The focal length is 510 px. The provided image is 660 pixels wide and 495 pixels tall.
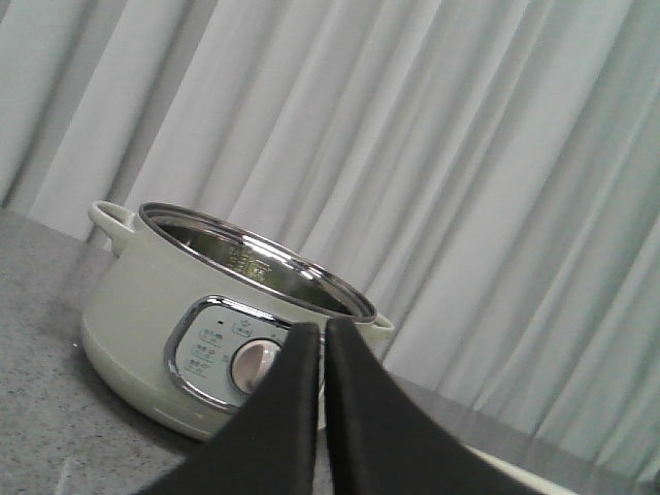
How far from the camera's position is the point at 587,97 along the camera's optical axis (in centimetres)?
80.1

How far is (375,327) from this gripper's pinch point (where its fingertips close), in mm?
355

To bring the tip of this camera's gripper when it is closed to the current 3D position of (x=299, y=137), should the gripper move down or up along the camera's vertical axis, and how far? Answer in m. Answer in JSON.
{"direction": "up", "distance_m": 0.161}

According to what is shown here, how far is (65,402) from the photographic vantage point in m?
0.36

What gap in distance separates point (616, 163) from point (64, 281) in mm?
819

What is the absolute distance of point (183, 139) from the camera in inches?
29.41

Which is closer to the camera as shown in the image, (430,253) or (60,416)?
(60,416)

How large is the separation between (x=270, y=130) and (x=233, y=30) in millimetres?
151

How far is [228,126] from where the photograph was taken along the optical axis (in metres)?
0.77

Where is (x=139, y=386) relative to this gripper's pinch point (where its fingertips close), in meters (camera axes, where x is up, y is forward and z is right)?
(-0.084, 0.241, -0.127)

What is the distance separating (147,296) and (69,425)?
97mm

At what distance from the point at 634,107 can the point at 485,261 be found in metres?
0.34

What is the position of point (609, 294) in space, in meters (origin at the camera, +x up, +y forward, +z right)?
(-0.119, 0.869, 0.492)

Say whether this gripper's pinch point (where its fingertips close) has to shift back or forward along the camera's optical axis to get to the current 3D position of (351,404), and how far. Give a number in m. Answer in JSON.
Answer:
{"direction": "back", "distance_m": 0.040}

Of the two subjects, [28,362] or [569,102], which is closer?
[28,362]

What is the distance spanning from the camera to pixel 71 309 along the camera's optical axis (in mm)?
507

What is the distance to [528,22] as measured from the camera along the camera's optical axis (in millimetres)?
773

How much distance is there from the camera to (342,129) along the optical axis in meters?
0.80

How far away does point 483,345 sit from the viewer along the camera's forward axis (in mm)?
865

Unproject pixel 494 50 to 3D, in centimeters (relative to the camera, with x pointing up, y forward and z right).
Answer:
(26.6, 78.2, 26.8)

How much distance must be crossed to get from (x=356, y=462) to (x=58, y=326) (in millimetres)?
472

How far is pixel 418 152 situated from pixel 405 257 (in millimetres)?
168

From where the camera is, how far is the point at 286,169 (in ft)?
2.54

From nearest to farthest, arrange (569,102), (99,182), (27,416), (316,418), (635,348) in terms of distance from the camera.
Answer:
(316,418), (27,416), (99,182), (569,102), (635,348)

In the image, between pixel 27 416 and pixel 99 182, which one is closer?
pixel 27 416

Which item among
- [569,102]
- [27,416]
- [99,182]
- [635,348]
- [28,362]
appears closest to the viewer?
[27,416]

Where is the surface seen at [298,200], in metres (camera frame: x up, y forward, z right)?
(0.038, 0.803, -0.032)
